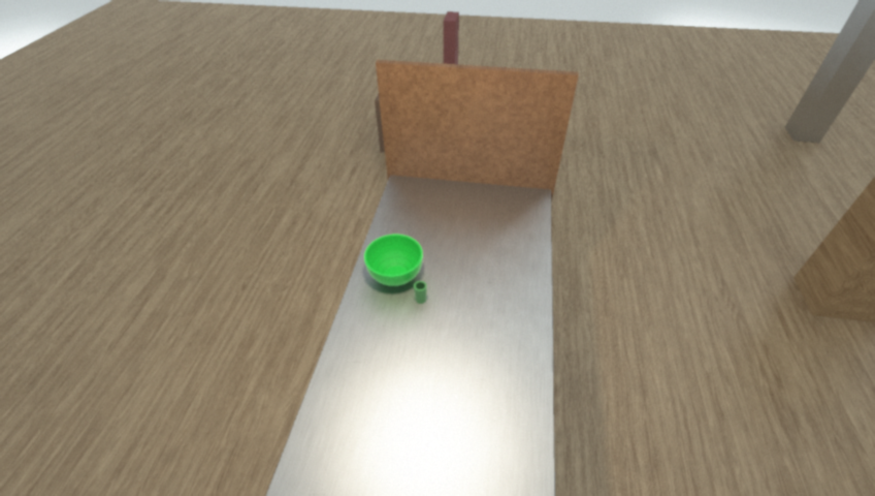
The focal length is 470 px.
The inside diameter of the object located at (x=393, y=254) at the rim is 0.142 m.
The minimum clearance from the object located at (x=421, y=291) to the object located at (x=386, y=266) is 0.020 m.
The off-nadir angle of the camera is 45°.
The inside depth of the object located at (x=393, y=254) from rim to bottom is 0.077 m.
